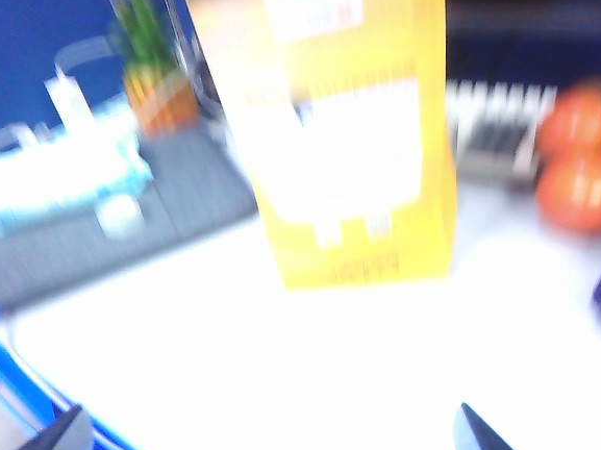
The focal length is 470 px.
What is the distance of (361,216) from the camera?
0.38 metres

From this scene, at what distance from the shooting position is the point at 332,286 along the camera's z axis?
17.49 inches

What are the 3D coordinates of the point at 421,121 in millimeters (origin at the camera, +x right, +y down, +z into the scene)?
(86, -74, 335)

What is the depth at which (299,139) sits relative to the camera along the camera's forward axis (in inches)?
13.01

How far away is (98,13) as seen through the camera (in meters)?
0.78

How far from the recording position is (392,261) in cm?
41.5

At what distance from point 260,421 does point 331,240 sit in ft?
0.49

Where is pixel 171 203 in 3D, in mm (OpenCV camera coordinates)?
(-154, -26, 573)

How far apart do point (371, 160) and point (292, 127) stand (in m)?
0.06

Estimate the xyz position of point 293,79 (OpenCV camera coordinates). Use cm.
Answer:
(-0.5, -9.3, 30.3)

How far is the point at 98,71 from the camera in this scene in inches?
31.84

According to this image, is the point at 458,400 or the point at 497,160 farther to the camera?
the point at 497,160

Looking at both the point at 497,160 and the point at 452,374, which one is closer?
the point at 452,374

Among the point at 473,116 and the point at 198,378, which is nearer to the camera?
the point at 198,378

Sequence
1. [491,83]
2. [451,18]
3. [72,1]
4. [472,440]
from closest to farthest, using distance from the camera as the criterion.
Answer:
[472,440] < [451,18] < [491,83] < [72,1]

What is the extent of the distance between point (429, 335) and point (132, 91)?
57.2 cm

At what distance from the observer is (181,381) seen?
392 millimetres

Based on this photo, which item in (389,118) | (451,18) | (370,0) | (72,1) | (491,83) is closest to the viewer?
(370,0)

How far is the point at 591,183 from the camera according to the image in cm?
41.2

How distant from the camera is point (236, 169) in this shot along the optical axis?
626 millimetres

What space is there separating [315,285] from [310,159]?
148mm

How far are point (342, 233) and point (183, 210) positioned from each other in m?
0.24

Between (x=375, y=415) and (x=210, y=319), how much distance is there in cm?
17.9
